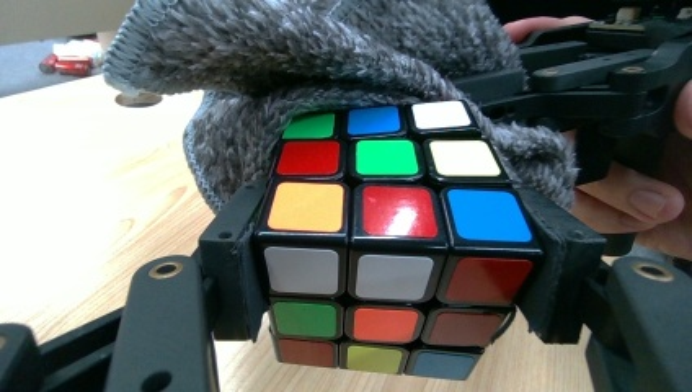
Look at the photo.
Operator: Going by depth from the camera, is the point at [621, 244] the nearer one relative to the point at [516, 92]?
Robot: No
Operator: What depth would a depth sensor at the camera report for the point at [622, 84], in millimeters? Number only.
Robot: 111
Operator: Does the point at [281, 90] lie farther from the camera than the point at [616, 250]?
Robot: No
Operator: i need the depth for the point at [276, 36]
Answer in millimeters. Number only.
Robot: 104
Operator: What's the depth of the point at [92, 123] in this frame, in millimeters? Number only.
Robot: 353
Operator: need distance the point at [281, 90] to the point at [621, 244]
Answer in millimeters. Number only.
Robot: 180
